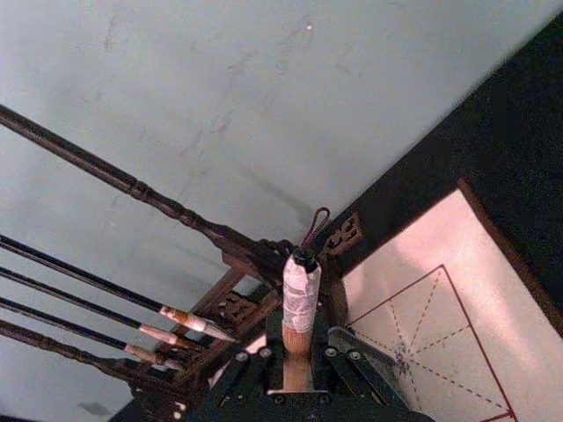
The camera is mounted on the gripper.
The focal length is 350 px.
The straight-line distance between point (x=451, y=233) and the handle @ (x=296, y=303) is 17.0 centimeters.
The straight-line distance between point (x=257, y=233) and point (x=340, y=237) is 11.5 centimeters.
The straight-line distance between point (x=303, y=316) and point (x=389, y=166) is 27.5 centimeters.
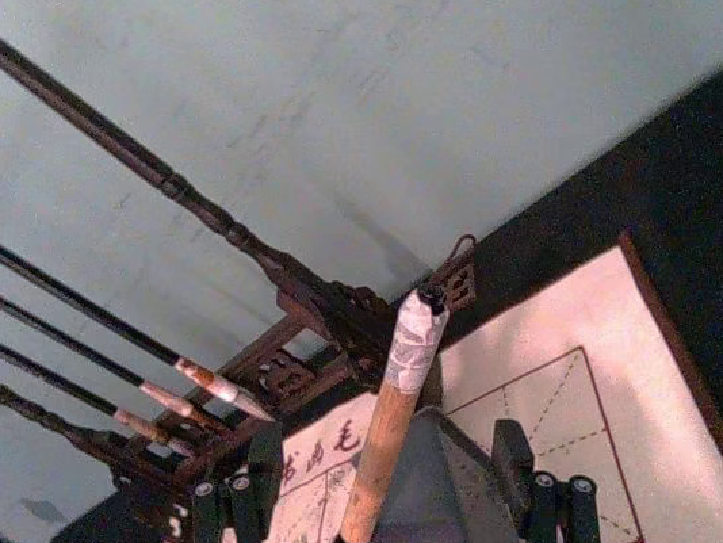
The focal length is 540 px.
The straight-line distance between point (x=370, y=243) and the handle @ (x=387, y=417) is 26.6 centimeters.
The straight-line distance between point (x=351, y=279) and point (x=148, y=517) is 25.2 centimeters.
The straight-line distance between point (x=53, y=257) and point (x=153, y=301) is 9.4 centimeters.
